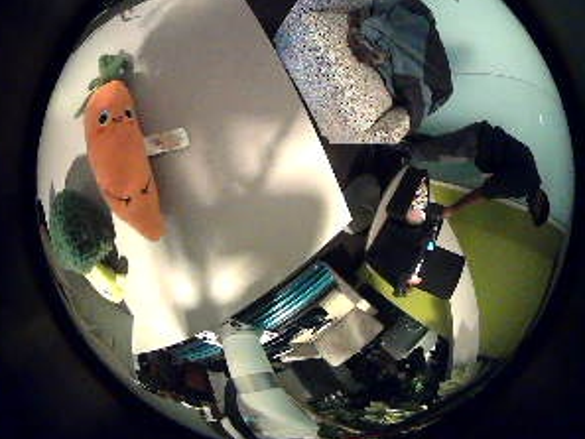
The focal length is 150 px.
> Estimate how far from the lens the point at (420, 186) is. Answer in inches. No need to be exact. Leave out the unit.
29
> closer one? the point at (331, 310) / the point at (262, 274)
point at (262, 274)
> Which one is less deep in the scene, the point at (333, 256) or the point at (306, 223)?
point at (306, 223)
